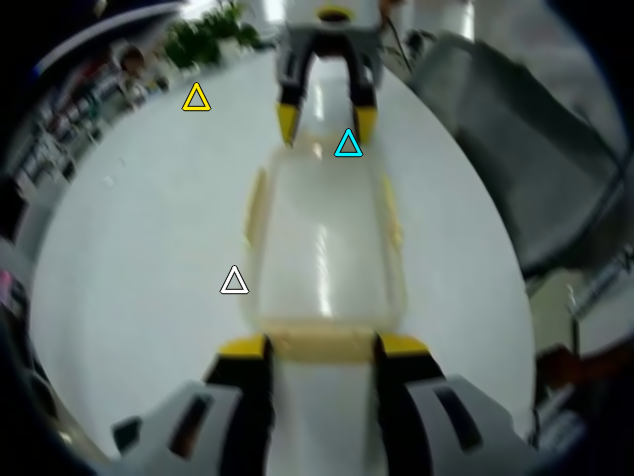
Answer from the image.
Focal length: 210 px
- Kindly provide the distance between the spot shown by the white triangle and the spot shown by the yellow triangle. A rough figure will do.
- 514 millimeters
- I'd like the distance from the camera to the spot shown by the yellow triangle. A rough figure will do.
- 368 millimeters
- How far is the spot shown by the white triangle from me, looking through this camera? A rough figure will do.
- 146 millimeters
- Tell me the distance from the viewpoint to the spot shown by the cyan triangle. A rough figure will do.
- 220 millimeters
